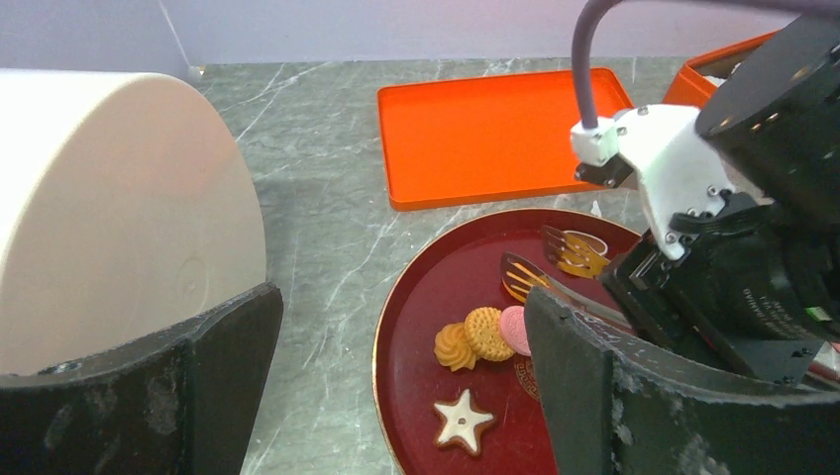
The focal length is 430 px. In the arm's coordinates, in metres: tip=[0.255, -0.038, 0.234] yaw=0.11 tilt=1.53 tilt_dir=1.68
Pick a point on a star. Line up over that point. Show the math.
Star: at (465, 420)
Where the gripper would land: (410, 435)
Gap right in the image ≈ 0.041 m
Gap up in the image ≈ 0.009 m
Image right, in the arm's axes = (cos(yaw), sin(yaw)) = (cos(0.11), sin(0.11)) = (0.994, 0.110)
Image up, in the arm's axes = (-sin(yaw), cos(yaw)) = (-0.110, 0.994)
Move = gap right × image right + gap up × image up = 0.041 × (0.994, 0.110) + 0.009 × (-0.110, 0.994) = (0.040, 0.013) m
New position = tip + move = (0.255, -0.038) + (0.040, 0.013) = (0.295, -0.025) m
Length of the move = √(0.040² + 0.013²) = 0.042 m
Already lined up (within 0.02 m)? 0.042 ≥ 0.02, so no
